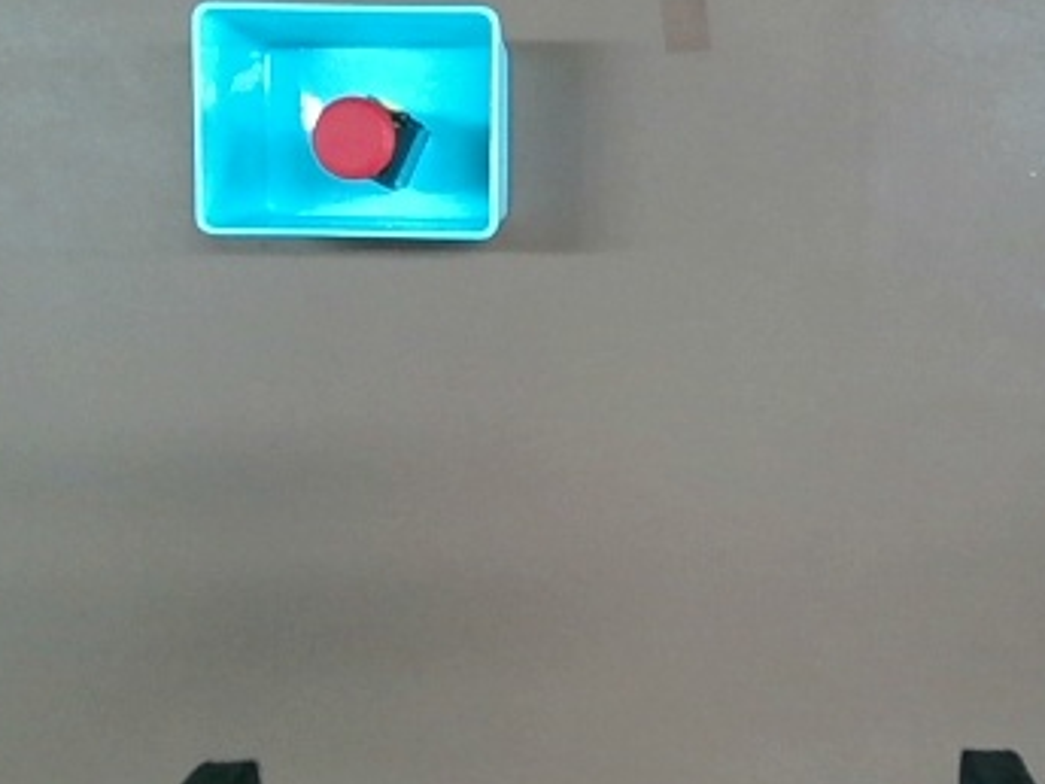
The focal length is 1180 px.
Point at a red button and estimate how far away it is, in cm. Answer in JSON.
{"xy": [356, 135], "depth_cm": 54.4}
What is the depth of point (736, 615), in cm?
64.9
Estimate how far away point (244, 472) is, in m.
0.640
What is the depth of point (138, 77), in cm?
61.9
